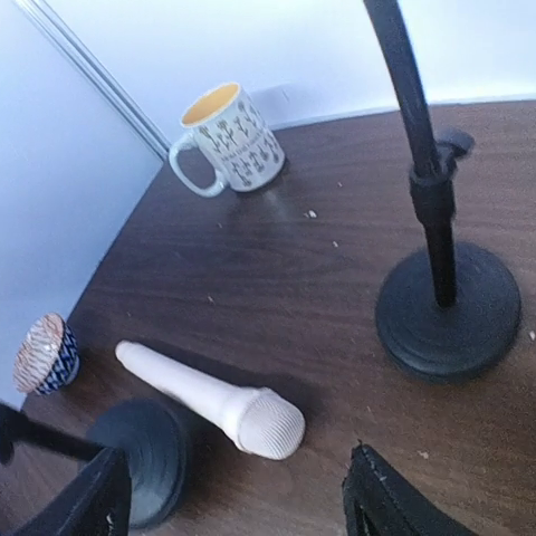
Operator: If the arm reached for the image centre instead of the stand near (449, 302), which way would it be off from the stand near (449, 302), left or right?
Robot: Left
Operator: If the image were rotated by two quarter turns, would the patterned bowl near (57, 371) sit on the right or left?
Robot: Right
